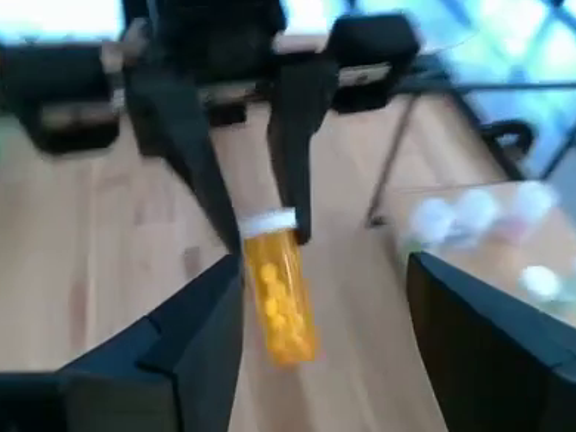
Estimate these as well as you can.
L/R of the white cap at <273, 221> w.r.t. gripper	left
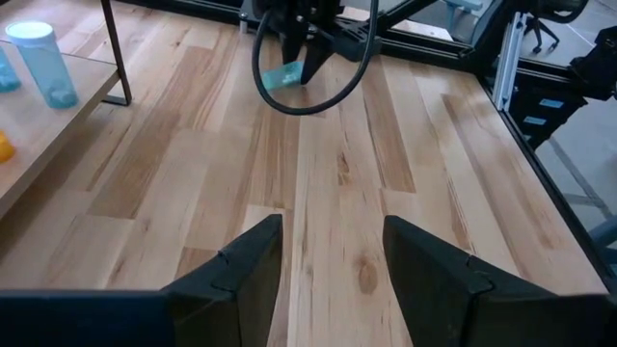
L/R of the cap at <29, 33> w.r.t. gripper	left
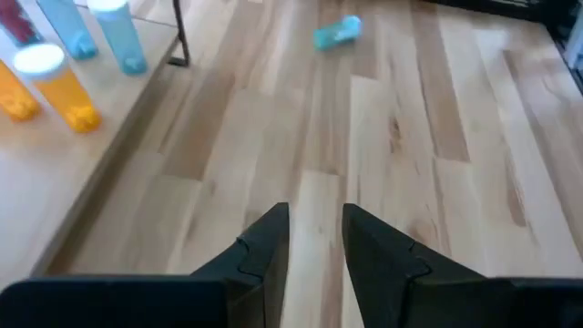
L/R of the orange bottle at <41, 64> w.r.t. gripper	left
